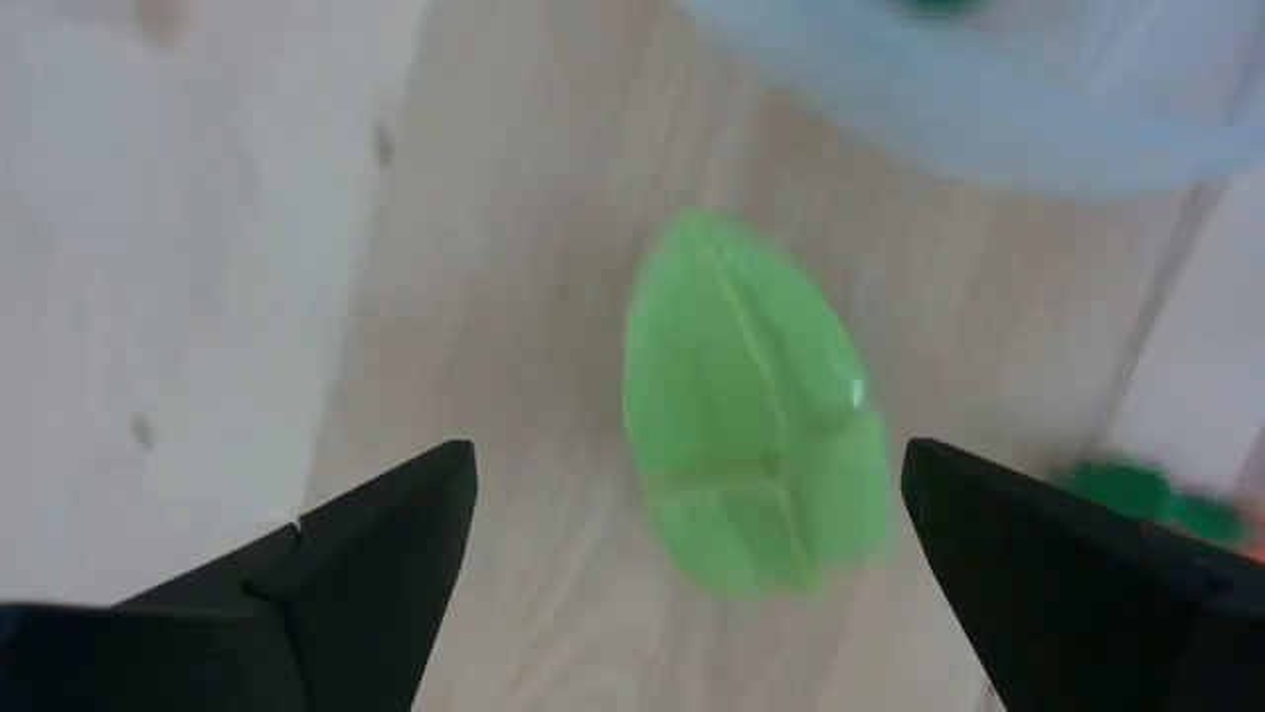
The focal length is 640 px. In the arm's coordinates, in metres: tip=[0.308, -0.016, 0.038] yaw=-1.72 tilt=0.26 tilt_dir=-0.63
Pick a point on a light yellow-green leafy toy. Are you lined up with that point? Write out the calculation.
Light yellow-green leafy toy: pixel (779, 511)
Where the gripper would land: (656, 419)
Error right in the image: about 0.018 m
Error up in the image: about -0.010 m
Image right, in the arm's axes = (cos(yaw), sin(yaw)) = (cos(-1.72), sin(-1.72)) = (-0.149, -0.989)
Image up, in the arm's axes = (-sin(yaw), cos(yaw)) = (0.989, -0.149)
Move = error right * image right + error up * image up = 0.018 * (-0.149, -0.989) + (-0.010) * (0.989, -0.149) = (-0.013, -0.016) m
Target = tip + move = (0.308, -0.016) + (-0.013, -0.016) = (0.295, -0.032) m
Length of the move = sqrt((-0.013)^2 + (-0.016)^2) = 0.021 m
Lined up (within 0.02 m)? 0.021 >= 0.02, so no
